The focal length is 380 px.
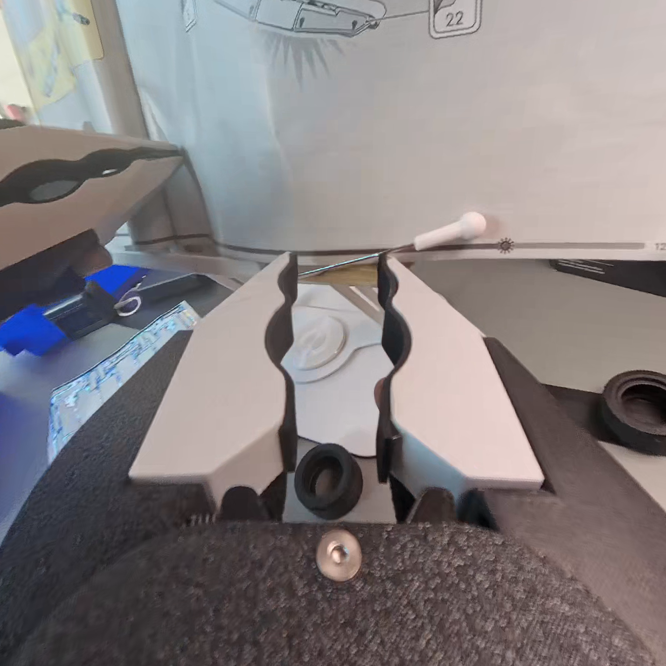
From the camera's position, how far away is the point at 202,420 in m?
0.075

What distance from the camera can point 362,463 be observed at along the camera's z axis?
279mm

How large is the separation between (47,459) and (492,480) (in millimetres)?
492

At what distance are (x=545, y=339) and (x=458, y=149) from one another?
0.211 metres

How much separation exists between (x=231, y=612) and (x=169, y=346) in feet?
0.192

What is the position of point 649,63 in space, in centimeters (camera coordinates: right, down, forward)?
(8.9, -7.6, 9.5)

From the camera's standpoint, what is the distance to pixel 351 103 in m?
0.133

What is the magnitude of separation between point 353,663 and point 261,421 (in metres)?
0.038

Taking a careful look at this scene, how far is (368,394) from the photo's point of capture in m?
0.310

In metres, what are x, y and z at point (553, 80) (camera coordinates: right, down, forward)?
(0.068, -0.078, 0.105)

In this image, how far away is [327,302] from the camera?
40.4 cm

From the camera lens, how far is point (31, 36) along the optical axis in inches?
9.15

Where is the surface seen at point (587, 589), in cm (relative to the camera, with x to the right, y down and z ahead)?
(3.4, 3.3, 5.3)

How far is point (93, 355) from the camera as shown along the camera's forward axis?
1.741ft

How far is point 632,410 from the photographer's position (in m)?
0.230

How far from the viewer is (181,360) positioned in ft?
0.286

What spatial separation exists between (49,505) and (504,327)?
1.003 feet

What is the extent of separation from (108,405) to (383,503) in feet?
0.708
